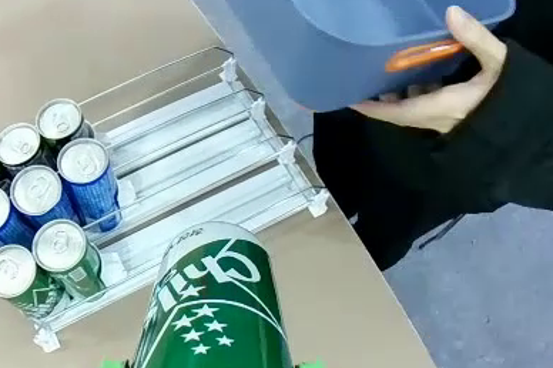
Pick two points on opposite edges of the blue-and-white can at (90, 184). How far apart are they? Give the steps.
Real span ≈ 4.7 cm
Edges: (71, 190), (114, 179)
Span in the image = √((114 - 71)² + (190 - 179)²) = 44 px
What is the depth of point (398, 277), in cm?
150.8
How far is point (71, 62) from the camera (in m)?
0.712
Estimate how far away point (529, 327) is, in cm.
144.6
